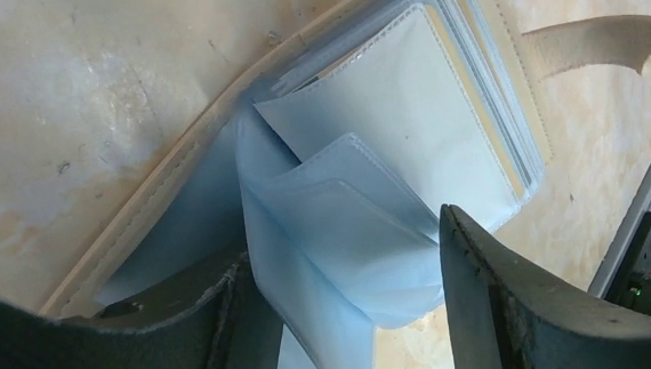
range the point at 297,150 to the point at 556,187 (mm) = 222
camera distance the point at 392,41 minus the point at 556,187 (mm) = -175
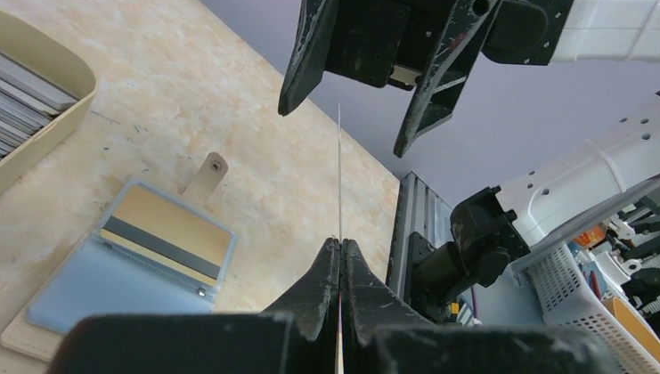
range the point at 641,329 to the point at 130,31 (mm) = 1006
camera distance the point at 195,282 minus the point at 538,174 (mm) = -138
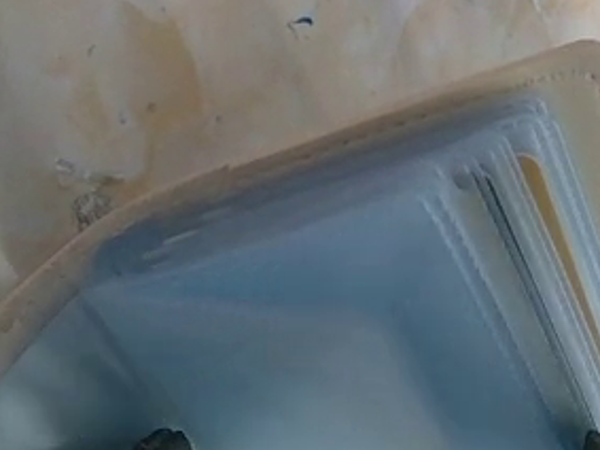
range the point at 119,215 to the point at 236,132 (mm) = 29
